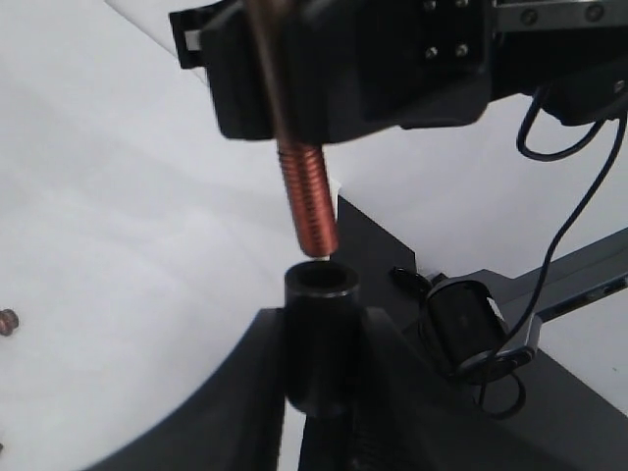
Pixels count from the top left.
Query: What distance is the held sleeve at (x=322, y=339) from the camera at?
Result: 0.104 metres
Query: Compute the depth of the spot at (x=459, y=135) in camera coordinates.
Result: 0.676 metres
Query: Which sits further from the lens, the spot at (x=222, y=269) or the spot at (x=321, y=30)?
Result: the spot at (x=222, y=269)
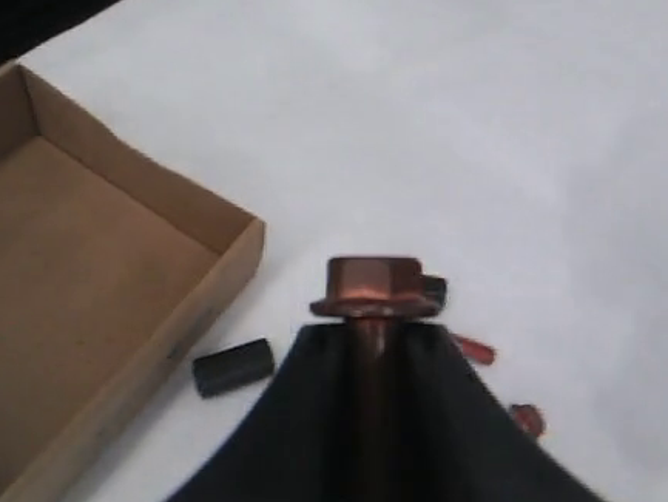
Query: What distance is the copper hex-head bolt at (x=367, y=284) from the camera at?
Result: 0.109 metres
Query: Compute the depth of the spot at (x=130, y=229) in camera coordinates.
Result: 0.374 metres
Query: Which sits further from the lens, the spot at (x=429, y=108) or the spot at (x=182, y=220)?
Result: the spot at (x=429, y=108)
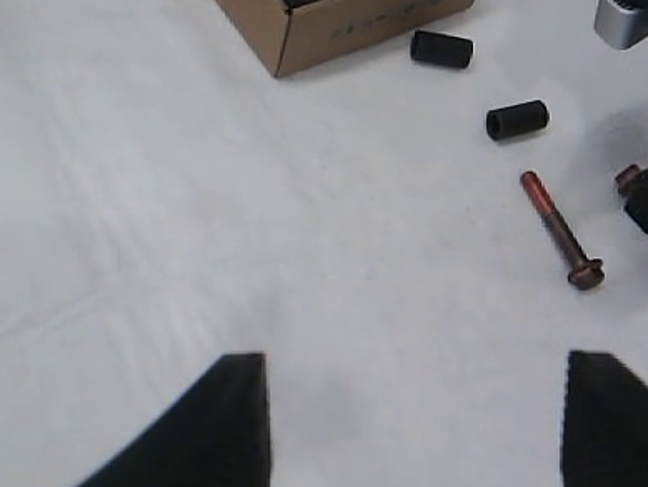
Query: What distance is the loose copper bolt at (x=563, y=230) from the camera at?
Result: 0.428 metres
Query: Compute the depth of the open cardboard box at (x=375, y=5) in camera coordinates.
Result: 0.437 metres
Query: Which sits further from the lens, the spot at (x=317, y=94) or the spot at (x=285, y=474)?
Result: the spot at (x=317, y=94)
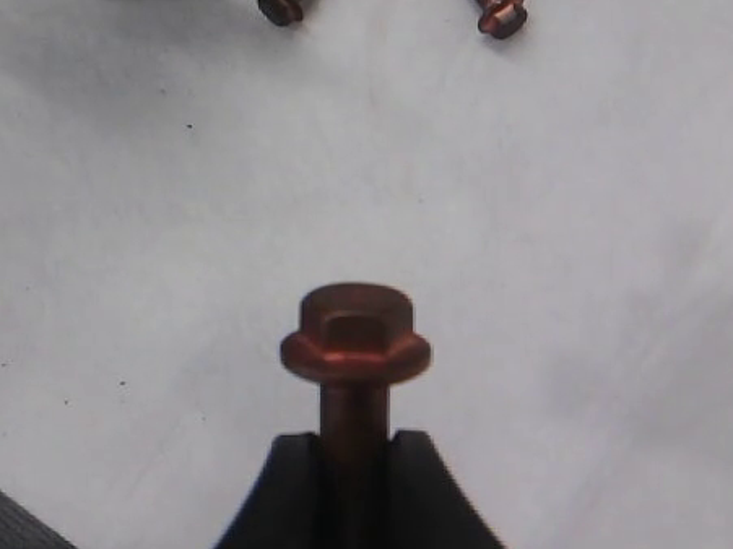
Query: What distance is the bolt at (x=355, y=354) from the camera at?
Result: 0.100 metres
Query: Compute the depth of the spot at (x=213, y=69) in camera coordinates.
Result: 0.321 metres
